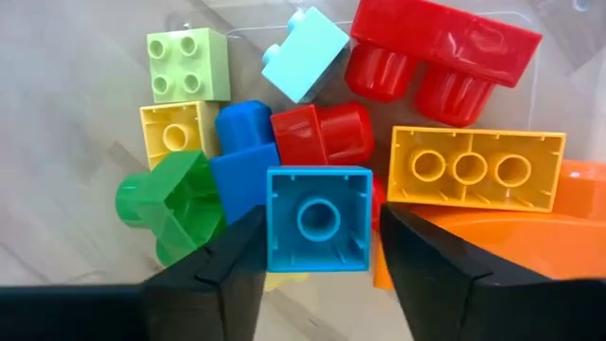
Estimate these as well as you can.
From the camera's view, is it untrue that the blue block at x=318, y=195 is not to the left of the green block at x=186, y=52?
1: no
2: yes
1: no
If the robot finishes with the green block at x=186, y=52 and moves on to the blue block at x=318, y=195, is its sideways motion in the image to the left or right?
1: right
2: left
1: right
Suppose a radar at the camera lens pinged once. Would the echo off the blue block at x=318, y=195 arrive after the echo off the green block at x=186, y=52?
1: yes
2: no
2: no
Suppose we store range-from-camera for the green block at x=186, y=52 and the blue block at x=318, y=195. Which gets the minimum of the two ranges, the blue block at x=318, y=195 or the green block at x=186, y=52?
1: the blue block
2: the green block
1: the blue block
